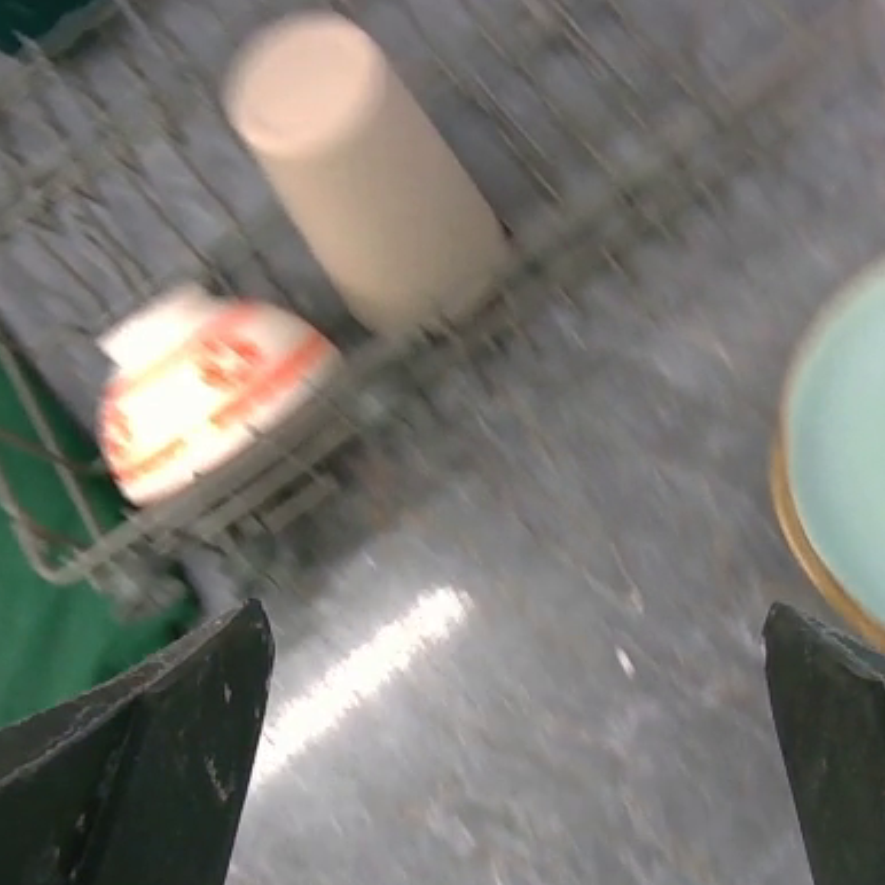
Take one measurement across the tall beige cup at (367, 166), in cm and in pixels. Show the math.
Real size ≈ 6.8 cm
Endpoints: (291, 217), (431, 124)
Size in pixels = √((431 − 291)² + (217 − 124)²) = 168 px
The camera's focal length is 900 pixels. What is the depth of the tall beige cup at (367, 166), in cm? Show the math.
Distance from the camera = focal length × real size / size in pixels = 900 × 6.8 / 168 = 36.4 cm
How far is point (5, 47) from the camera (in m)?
0.53
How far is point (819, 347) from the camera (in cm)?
38.0
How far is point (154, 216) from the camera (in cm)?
50.5
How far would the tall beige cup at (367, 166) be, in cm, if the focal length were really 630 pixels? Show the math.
Distance from the camera = focal length × real size / size in pixels = 630 × 6.8 / 168 = 25.5 cm
